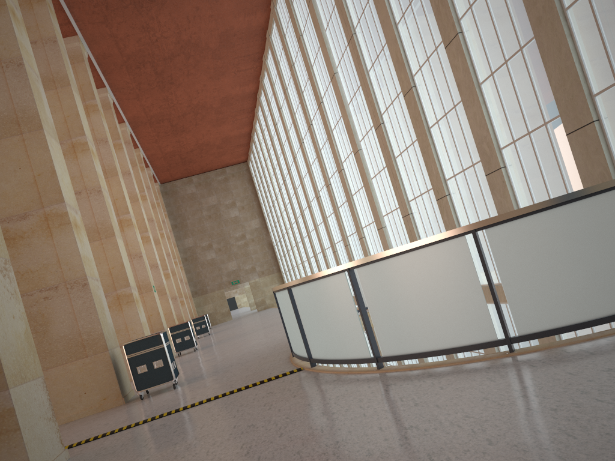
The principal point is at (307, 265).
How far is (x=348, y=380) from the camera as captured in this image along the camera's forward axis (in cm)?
838

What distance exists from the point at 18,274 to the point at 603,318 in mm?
13416

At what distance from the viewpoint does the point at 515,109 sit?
1205cm

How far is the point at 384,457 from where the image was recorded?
4675 millimetres

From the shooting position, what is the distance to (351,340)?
883cm

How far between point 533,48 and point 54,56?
710 inches

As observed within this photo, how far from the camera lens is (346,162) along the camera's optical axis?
25536 millimetres

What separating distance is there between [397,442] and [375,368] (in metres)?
3.56

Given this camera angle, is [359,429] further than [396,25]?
No

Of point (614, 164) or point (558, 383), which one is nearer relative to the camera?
point (558, 383)

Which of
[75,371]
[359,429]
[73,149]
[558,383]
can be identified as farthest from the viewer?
[73,149]

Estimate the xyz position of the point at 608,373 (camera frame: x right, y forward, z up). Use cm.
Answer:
(287, 506, -103)

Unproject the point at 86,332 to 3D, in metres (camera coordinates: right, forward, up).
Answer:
(-5.84, 14.03, -1.78)

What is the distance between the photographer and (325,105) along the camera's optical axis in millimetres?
26236

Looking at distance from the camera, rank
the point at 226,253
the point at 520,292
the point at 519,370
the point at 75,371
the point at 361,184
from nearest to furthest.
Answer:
the point at 519,370
the point at 520,292
the point at 75,371
the point at 361,184
the point at 226,253

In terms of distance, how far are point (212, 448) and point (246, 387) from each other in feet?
12.2

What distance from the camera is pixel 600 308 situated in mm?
6447

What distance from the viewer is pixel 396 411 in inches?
233

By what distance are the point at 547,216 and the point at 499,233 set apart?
23.0 inches

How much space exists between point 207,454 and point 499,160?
1003cm

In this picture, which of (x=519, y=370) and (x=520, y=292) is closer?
(x=519, y=370)

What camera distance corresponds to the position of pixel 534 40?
426 inches

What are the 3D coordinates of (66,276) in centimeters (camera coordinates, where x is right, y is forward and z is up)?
(-636, 1406, -29)
